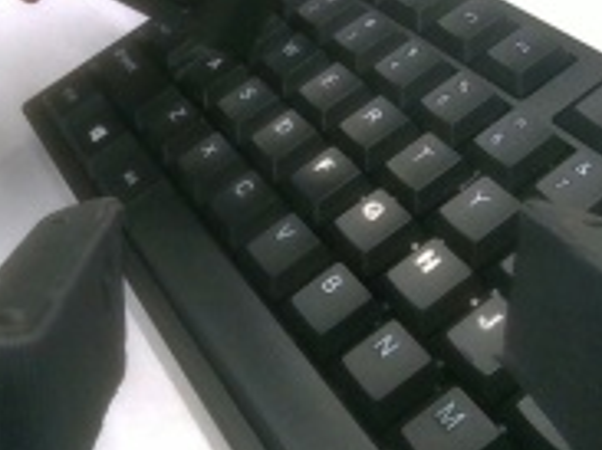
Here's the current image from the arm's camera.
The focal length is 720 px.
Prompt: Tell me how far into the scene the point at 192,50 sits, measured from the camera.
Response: About 21.9 cm.

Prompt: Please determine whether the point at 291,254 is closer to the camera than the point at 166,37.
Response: Yes.

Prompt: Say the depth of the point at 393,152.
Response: About 17.9 cm.

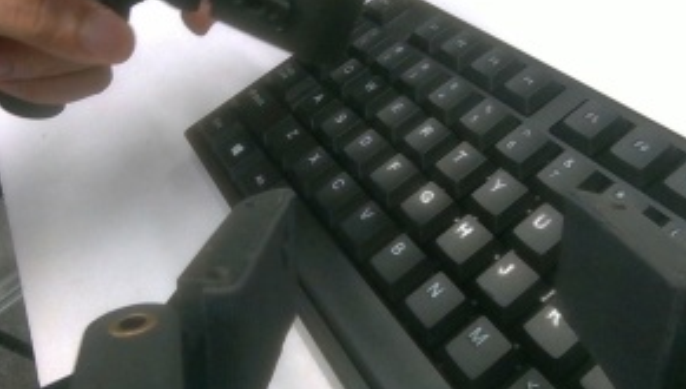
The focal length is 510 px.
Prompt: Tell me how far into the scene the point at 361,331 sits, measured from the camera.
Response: About 15.1 cm.

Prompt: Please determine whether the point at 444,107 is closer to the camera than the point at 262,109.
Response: Yes.

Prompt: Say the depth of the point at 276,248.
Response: About 8.5 cm.

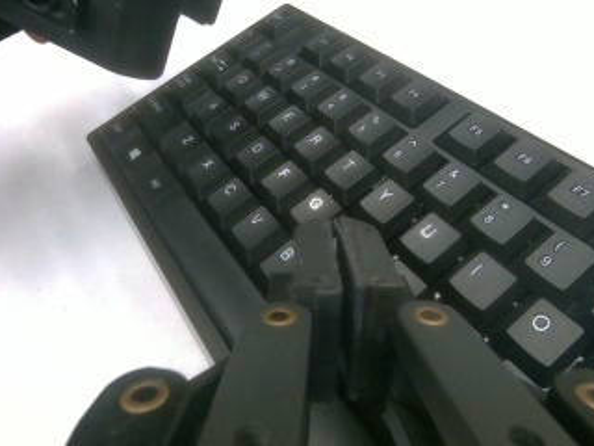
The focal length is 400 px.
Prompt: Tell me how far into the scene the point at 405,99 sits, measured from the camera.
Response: About 15.3 cm.

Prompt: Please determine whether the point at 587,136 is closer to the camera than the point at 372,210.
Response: No.

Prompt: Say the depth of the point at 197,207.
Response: About 15.7 cm.

